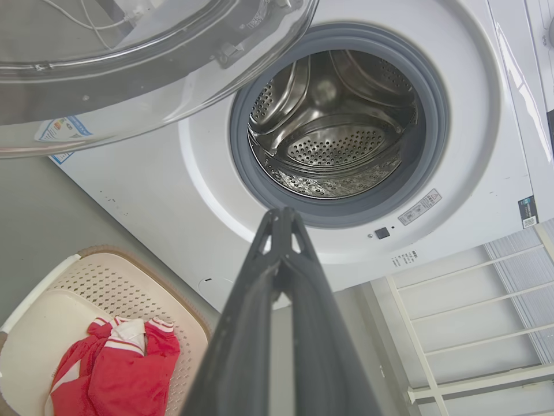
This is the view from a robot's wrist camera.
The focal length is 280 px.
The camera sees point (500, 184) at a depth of 44 centimeters.
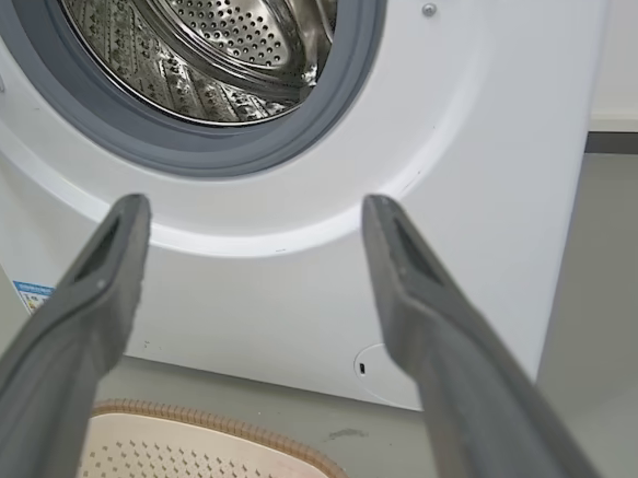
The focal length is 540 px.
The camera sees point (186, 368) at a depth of 70 centimeters.
